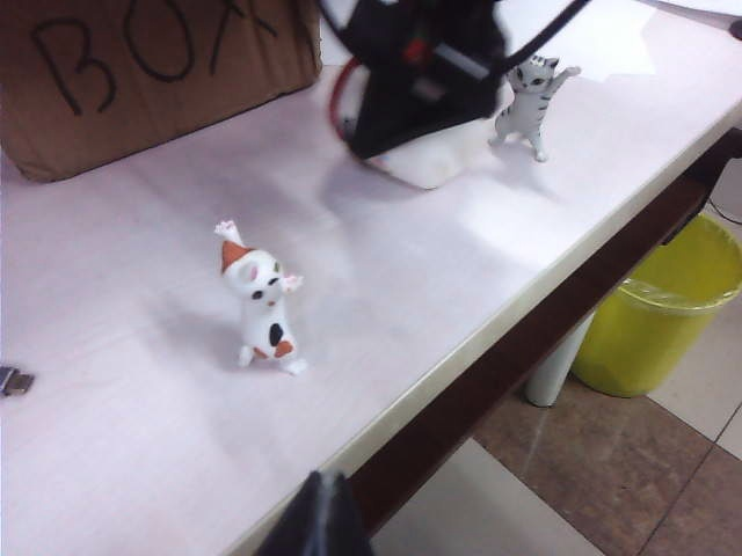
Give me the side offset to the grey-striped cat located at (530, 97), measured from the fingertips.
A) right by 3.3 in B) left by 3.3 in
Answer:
A
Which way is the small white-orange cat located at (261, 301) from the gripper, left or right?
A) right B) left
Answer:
B
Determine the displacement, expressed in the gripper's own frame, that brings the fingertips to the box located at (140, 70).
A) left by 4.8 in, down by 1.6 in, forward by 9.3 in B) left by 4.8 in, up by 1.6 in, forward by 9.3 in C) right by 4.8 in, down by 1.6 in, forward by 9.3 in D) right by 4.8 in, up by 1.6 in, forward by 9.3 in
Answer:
B
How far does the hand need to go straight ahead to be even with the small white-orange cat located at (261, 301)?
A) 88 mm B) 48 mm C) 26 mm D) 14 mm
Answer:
A
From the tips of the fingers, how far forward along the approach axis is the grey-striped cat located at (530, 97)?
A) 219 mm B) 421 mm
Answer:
A
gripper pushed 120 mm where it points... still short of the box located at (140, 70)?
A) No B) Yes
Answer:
B
